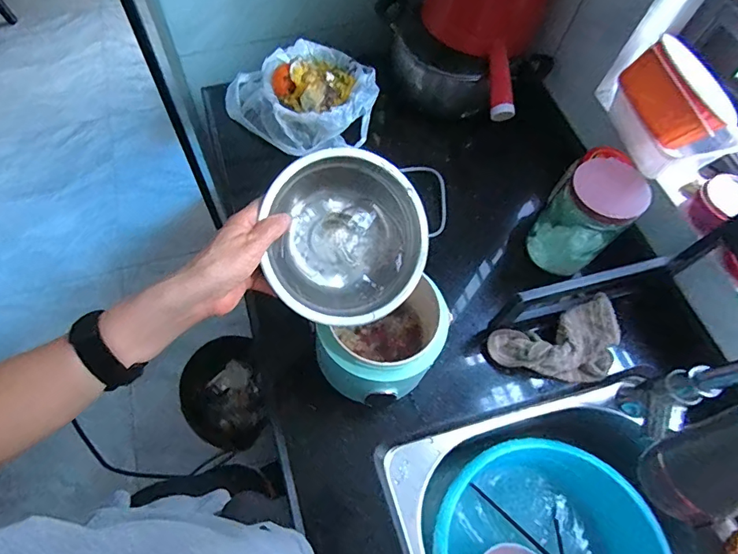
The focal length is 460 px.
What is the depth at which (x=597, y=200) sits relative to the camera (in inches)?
24.09

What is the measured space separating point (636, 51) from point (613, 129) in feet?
0.36

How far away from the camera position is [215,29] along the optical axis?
34.72 inches

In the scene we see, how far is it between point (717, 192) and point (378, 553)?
24.54 inches

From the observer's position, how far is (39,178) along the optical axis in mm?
1649

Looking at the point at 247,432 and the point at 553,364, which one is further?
the point at 247,432

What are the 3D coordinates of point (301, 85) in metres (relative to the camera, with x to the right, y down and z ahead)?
(-0.115, -0.322, 0.762)

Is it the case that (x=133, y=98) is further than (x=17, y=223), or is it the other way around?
(x=133, y=98)

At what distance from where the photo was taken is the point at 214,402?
119.3 centimetres

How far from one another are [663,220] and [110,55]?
2196 mm

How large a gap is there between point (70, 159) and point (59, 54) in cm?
64.9

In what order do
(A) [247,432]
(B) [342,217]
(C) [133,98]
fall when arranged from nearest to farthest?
1. (B) [342,217]
2. (A) [247,432]
3. (C) [133,98]

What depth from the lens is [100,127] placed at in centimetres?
177.3

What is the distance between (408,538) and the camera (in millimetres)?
582

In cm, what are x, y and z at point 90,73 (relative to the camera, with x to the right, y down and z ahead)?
(-124.1, -90.6, 191.5)

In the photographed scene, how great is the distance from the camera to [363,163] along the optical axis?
17.34 inches

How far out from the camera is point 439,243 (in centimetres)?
75.5

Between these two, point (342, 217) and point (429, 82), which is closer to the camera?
point (342, 217)

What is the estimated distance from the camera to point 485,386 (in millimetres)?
654

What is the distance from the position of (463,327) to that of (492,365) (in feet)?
0.22

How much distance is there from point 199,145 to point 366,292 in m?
0.72

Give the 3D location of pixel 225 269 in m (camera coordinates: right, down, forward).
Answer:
(-0.120, -0.006, 0.367)

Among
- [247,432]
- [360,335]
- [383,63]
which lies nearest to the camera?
[360,335]
